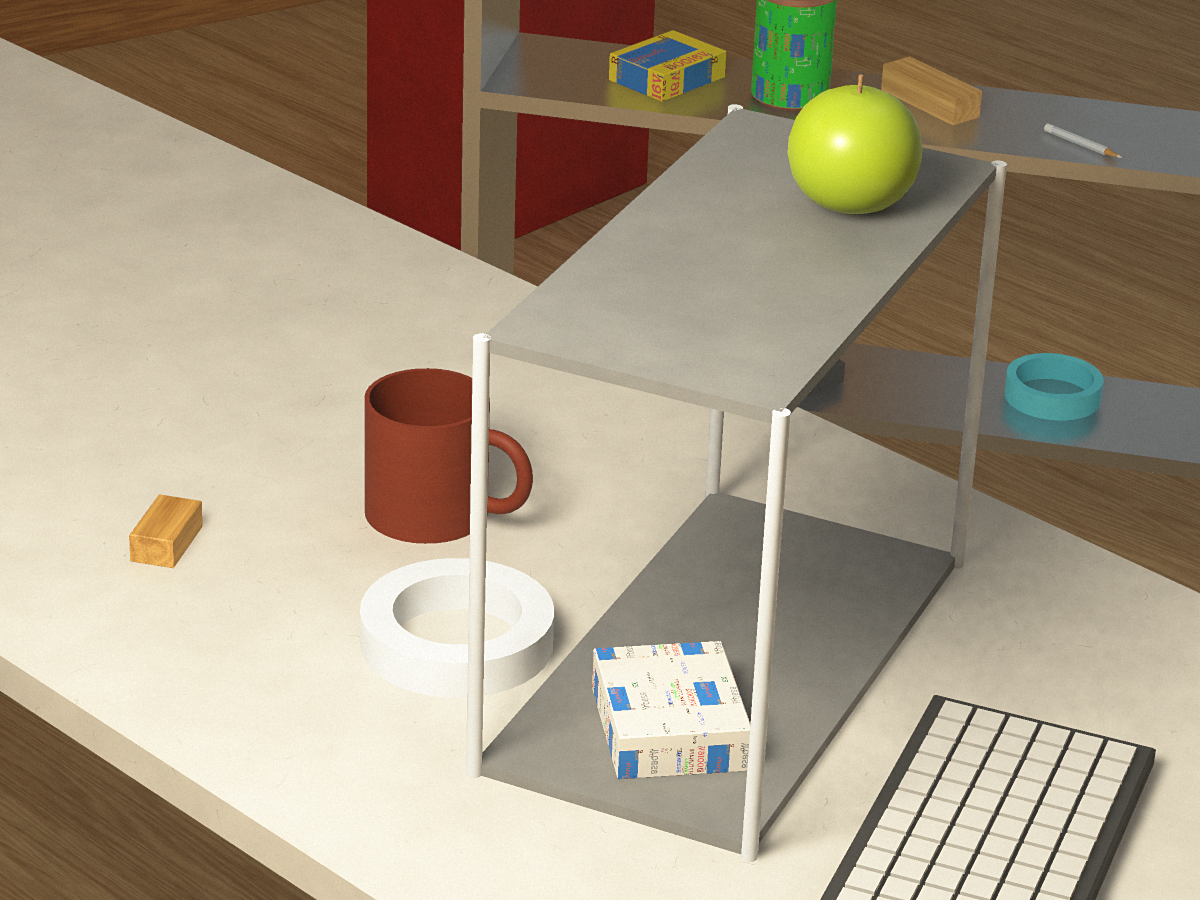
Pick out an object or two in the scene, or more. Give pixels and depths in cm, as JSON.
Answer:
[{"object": "block", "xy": [165, 531], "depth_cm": 192.5}]

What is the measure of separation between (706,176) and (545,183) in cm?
228.4

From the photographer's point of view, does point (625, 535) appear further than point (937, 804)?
Yes

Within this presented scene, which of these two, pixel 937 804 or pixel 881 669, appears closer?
pixel 937 804

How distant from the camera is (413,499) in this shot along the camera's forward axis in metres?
1.945

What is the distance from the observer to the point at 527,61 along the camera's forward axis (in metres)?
3.033

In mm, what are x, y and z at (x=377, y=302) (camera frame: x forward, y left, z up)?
(2244, 158, 105)

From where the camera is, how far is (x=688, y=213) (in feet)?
5.751

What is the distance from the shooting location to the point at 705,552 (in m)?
1.948

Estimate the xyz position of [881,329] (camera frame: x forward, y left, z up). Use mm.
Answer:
(3885, -347, 148)

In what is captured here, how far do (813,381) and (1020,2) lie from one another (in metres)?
3.371

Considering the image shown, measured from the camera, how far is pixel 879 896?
5.388 feet

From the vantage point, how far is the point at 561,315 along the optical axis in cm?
164.0

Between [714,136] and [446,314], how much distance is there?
43.3cm

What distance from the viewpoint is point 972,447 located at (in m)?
1.915

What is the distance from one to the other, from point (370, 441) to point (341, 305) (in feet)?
1.015

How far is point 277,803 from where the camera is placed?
1.720 meters

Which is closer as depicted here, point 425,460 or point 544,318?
point 544,318
